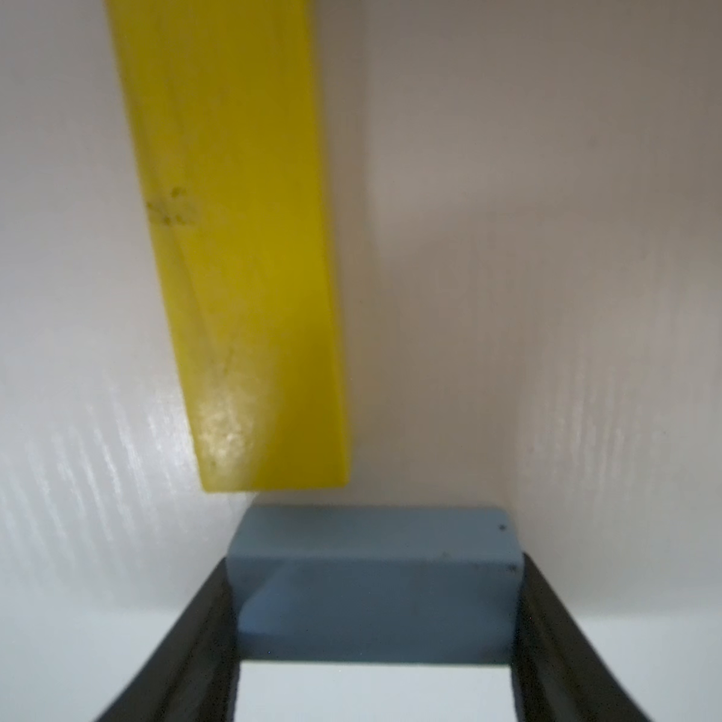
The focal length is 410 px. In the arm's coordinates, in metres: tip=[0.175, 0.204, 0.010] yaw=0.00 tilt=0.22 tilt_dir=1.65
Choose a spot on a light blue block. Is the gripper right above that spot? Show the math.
Light blue block: pixel (371, 581)
Spot straight below the gripper: (367, 588)
Gap right in the picture ≈ 0.001 m
Gap up in the picture ≈ 0.012 m
Picture right, in the arm's axes = (cos(yaw), sin(yaw)) = (cos(0.00), sin(0.00)) = (1.000, 0.000)
Picture up, in the arm's axes = (-sin(yaw), cos(yaw)) = (0.000, 1.000)
Move = gap right * picture right + gap up * picture up = 0.001 * (1.000, 0.000) + 0.012 * (0.000, 1.000) = (0.001, 0.012) m
Goal = tip + move = (0.175, 0.204) + (0.001, 0.012) = (0.176, 0.216) m
Distance to move = sqrt(0.001^2 + 0.012^2) = 0.012 m
Lined up (within 0.02 m)? 0.012 < 0.02, so yes
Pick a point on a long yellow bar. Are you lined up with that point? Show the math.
Long yellow bar: pixel (240, 250)
Spot straight below the gripper: (367, 588)
Gap right in the picture ≈ -0.022 m
Gap up in the picture ≈ 0.072 m
Picture right, in the arm's axes = (cos(yaw), sin(yaw)) = (cos(0.00), sin(0.00)) = (1.000, 0.000)
Picture up, in the arm's axes = (-sin(yaw), cos(yaw)) = (0.000, 1.000)
Move = gap right * picture right + gap up * picture up = -0.022 * (1.000, 0.000) + 0.072 * (0.000, 1.000) = (-0.022, 0.072) m
Goal = tip + move = (0.175, 0.204) + (-0.022, 0.072) = (0.153, 0.276) m
Distance to move = sqrt((-0.022)^2 + 0.072^2) = 0.075 m
Lined up (within 0.02 m)? 0.075 >= 0.02, so no
